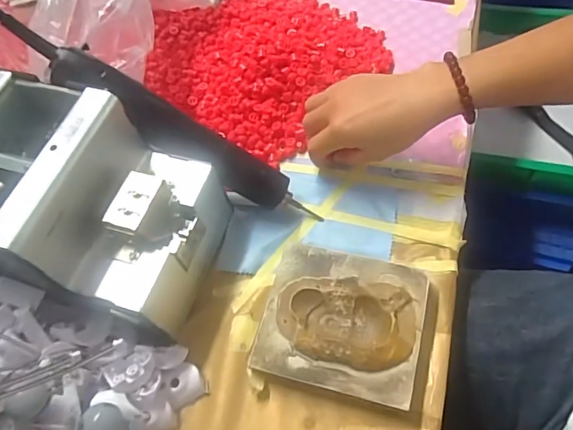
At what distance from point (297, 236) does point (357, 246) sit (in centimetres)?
5.2

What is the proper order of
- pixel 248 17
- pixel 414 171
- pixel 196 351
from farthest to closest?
pixel 248 17 → pixel 414 171 → pixel 196 351

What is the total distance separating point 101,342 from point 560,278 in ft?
1.289

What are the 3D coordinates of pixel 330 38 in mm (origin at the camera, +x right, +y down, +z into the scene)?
(47, -188, 498)

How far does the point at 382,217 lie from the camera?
1.343ft

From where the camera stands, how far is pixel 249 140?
17.81 inches

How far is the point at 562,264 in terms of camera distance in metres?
0.764

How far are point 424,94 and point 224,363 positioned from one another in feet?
0.837

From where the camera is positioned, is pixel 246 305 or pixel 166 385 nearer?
pixel 166 385

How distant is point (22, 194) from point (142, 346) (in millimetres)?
131

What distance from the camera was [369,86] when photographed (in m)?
0.370

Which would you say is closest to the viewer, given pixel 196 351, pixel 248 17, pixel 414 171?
pixel 196 351

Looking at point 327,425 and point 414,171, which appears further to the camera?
point 414,171

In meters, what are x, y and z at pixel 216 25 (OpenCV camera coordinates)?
(-0.079, -0.215, 0.534)

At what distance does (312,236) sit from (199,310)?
0.369 feet

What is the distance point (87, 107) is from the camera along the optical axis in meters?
0.319

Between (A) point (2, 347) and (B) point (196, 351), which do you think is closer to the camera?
(A) point (2, 347)

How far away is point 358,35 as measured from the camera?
519 mm

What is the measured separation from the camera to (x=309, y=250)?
0.377 metres

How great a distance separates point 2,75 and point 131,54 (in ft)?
0.364

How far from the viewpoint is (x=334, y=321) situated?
0.352m

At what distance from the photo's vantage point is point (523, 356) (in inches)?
15.06

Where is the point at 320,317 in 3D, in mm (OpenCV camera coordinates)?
(26, 77, 354)
